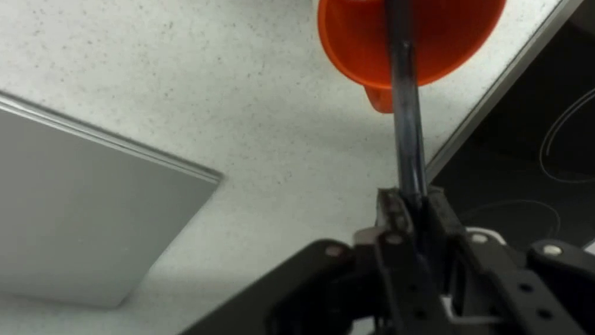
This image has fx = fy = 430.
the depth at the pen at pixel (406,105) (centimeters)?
16.6
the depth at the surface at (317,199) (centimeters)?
42.3
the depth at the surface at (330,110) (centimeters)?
34.4
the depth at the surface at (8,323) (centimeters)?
44.3
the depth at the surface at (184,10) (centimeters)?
27.5
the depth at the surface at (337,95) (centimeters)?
33.4
